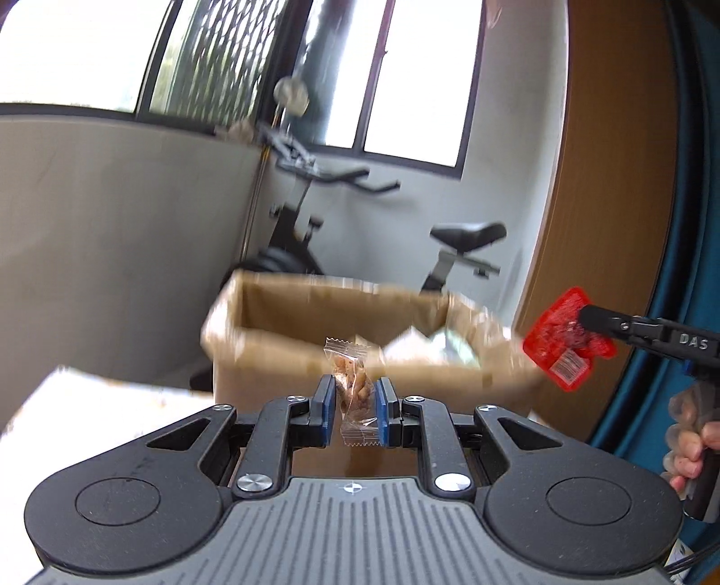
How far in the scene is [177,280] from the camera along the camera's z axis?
3.972ft

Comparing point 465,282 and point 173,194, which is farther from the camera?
point 465,282

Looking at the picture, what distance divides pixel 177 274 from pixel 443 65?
146.1 cm

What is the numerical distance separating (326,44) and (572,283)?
166.0cm

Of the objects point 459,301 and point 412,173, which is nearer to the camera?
point 459,301

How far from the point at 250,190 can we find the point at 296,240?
1.550 ft

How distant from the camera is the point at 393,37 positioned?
1245 millimetres

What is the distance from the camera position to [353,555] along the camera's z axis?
0.140 feet

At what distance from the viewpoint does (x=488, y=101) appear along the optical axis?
108.2 centimetres

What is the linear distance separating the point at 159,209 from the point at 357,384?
1183 millimetres

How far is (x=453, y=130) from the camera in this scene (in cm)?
127.8

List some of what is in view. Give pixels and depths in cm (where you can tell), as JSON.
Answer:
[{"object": "open cardboard box", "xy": [369, 364]}, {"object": "wooden panel", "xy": [607, 180], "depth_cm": 52.7}]

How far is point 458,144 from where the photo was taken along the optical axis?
4.218 ft

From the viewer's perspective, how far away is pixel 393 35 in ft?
4.073

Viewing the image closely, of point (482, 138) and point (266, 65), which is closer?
point (482, 138)

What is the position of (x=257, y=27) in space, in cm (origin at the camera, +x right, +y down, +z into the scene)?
(-50.9, -147.0, 128.0)

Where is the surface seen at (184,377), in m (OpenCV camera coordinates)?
(-0.749, 0.324, 1.346)

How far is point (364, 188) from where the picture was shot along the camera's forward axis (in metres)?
1.283
